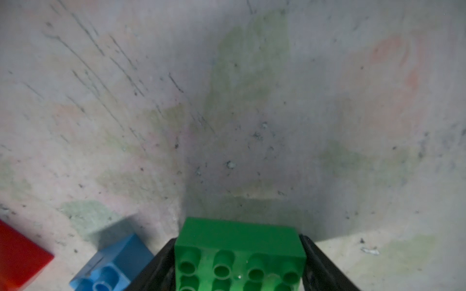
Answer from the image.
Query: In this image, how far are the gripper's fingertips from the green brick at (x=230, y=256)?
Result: I estimate 1.7 centimeters.
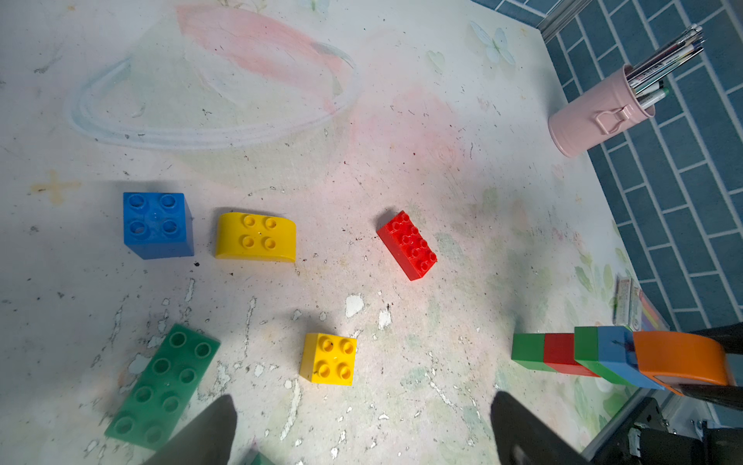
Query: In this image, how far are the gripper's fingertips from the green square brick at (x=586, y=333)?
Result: I estimate 27.1 centimeters.
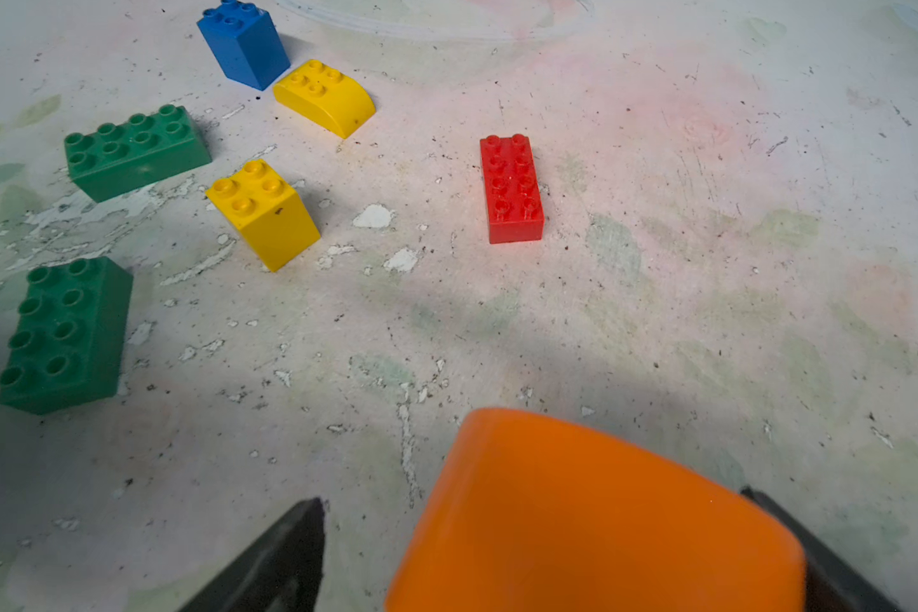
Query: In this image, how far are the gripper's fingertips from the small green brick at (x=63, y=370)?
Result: I estimate 21.8 centimeters.
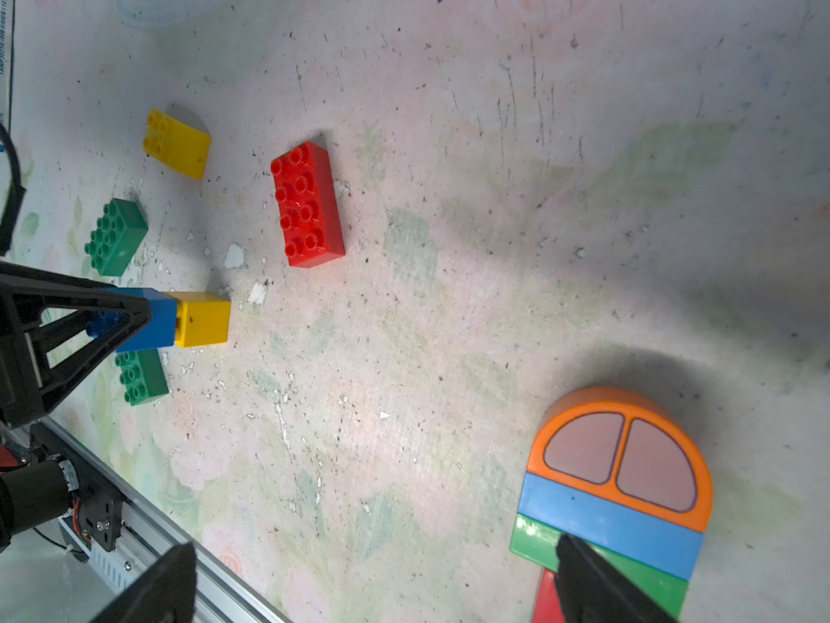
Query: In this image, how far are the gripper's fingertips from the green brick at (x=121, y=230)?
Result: I estimate 35.7 centimeters.
